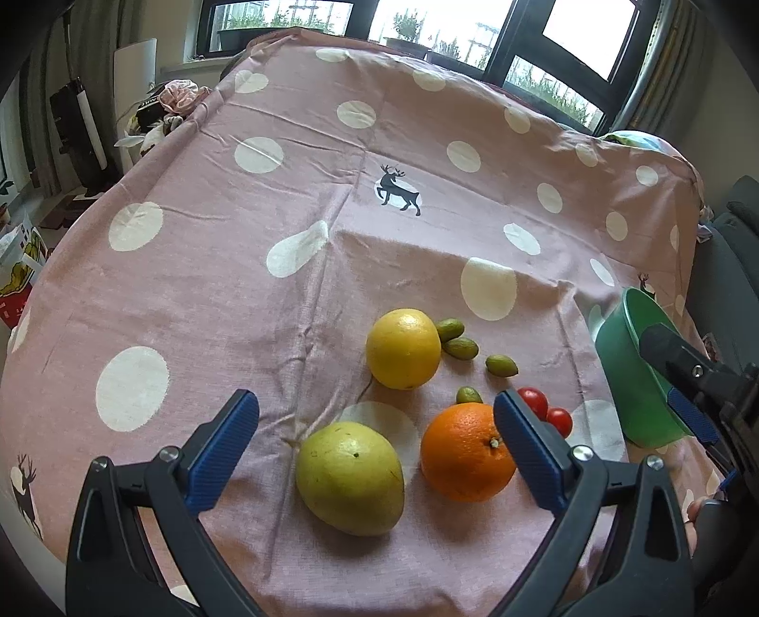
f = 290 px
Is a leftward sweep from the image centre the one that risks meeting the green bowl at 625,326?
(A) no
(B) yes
A

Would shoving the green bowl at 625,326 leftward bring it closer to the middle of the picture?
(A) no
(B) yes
B

